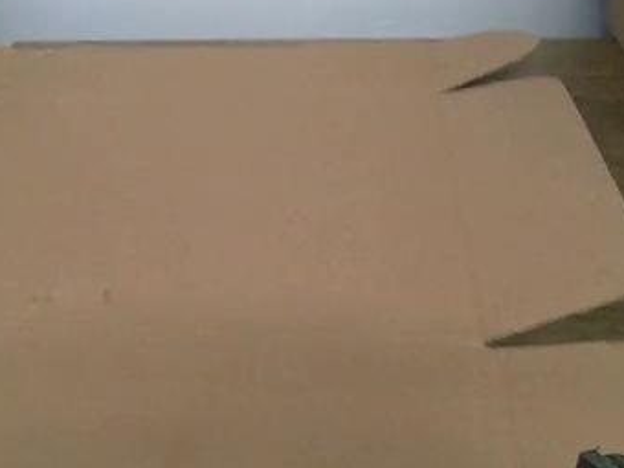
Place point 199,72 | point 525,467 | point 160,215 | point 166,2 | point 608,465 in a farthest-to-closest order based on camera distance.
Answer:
point 166,2, point 199,72, point 160,215, point 525,467, point 608,465

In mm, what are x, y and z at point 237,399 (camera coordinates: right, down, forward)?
(-24, 52, 224)

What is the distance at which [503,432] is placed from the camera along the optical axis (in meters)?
0.214

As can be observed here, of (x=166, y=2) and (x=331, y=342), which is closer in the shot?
(x=331, y=342)

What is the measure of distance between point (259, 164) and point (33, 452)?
166mm

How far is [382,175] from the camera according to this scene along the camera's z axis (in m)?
0.319

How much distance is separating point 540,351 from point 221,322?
0.342ft

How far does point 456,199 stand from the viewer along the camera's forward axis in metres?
0.302

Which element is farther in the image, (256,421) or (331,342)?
(331,342)

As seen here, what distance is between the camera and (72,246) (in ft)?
0.921

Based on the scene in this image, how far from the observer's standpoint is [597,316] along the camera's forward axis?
0.847 feet

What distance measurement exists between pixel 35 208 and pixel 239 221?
0.297ft

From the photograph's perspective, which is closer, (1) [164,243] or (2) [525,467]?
(2) [525,467]

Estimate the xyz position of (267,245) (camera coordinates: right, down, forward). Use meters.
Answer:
(-0.018, 0.004, 0.282)

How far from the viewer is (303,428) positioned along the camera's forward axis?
21.6 cm

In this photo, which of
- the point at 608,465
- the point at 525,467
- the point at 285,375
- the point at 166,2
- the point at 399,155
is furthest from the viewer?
the point at 166,2

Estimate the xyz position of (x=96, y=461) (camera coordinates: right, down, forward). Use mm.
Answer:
(-64, 68, 207)

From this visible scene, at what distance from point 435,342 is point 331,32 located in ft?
0.957

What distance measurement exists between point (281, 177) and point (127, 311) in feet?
0.329

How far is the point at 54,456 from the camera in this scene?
208 millimetres

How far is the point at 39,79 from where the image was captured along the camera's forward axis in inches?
16.08

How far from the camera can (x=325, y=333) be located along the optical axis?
245 millimetres

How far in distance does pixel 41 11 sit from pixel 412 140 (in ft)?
0.957
